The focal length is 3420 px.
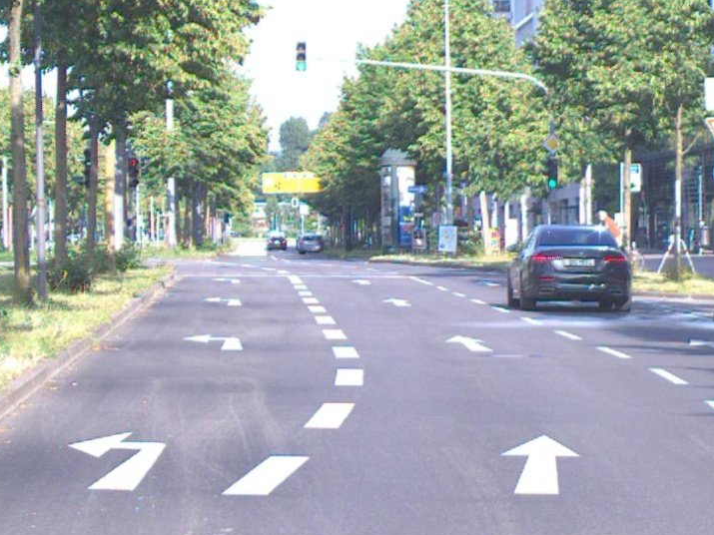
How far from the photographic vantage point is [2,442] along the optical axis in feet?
73.9

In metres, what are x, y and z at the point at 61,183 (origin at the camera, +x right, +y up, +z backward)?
(-4.27, 1.21, -49.43)

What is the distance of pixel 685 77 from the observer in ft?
225

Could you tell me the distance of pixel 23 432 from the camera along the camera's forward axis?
23.8m

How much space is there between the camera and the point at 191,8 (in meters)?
49.3

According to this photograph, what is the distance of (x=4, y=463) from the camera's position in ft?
68.9

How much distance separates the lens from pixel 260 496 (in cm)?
1883

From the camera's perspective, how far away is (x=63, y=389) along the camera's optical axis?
2912 centimetres

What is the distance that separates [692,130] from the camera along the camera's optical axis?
7847cm

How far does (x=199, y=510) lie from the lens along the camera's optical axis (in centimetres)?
1800
